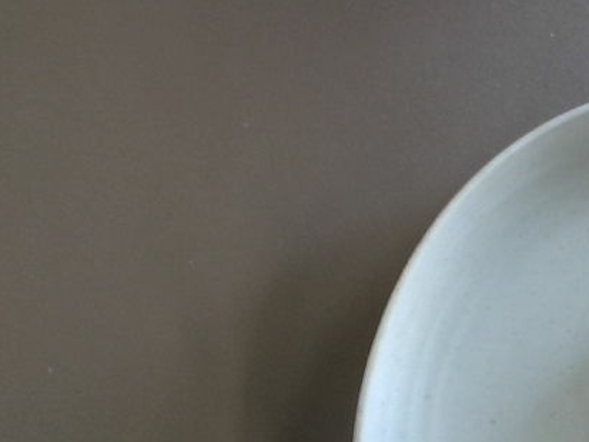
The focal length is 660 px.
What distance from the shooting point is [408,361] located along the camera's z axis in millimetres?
172

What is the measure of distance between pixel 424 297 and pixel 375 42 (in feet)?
0.248

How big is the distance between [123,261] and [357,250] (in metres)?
0.062

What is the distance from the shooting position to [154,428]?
0.169 m

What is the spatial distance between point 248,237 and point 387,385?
0.053m

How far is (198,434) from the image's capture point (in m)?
0.170

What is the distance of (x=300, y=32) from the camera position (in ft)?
0.622

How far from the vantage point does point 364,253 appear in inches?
7.20

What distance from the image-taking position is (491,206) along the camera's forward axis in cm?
17.5

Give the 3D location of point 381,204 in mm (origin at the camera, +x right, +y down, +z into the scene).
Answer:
(24, -5, 185)

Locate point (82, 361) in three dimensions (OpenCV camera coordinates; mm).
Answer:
(-53, 35, 171)

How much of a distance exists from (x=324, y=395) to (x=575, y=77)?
0.402 ft

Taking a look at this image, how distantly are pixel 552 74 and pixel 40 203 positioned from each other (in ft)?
0.496

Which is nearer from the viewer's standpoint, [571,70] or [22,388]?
[22,388]

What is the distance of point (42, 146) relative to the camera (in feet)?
0.582

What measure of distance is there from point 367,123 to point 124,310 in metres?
0.083

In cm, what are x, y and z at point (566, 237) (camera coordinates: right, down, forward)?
(7.9, 0.5, 18.7)

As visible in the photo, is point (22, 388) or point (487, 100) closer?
point (22, 388)

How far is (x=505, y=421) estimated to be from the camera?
7.02 inches

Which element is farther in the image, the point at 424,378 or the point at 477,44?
the point at 477,44

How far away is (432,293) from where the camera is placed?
0.174 m
